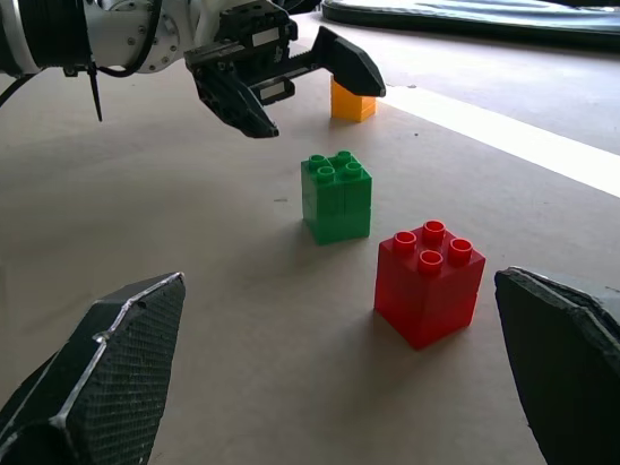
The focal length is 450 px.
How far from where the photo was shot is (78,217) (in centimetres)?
27.6

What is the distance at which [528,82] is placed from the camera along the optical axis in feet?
1.513

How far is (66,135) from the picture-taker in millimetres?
382

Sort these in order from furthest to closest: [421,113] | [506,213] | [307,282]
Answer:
[421,113] > [506,213] > [307,282]

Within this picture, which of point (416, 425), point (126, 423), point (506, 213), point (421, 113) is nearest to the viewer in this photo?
point (126, 423)

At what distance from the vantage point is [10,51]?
0.283m

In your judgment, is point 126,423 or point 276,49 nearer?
point 126,423

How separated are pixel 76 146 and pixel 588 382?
0.385 meters

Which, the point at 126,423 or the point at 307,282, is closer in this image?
the point at 126,423

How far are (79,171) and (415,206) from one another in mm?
240

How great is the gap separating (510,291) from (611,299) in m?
0.020

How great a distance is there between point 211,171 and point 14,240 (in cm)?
13.0

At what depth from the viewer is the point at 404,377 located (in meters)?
0.174

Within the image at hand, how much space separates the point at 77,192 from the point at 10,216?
0.042 meters

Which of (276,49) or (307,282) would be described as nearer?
(307,282)

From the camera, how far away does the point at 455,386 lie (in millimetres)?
169

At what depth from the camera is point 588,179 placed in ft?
0.963

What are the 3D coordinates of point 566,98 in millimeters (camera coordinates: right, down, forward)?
(239, -125, 415)

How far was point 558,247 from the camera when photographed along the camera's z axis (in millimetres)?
236

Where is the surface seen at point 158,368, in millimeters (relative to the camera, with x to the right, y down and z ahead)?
(-29, 26, 84)

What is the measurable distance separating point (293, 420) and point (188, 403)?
4.1 centimetres

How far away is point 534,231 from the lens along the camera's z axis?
249 millimetres

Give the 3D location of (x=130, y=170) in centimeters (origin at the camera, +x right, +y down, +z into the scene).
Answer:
(-13.1, -4.5, 32.2)
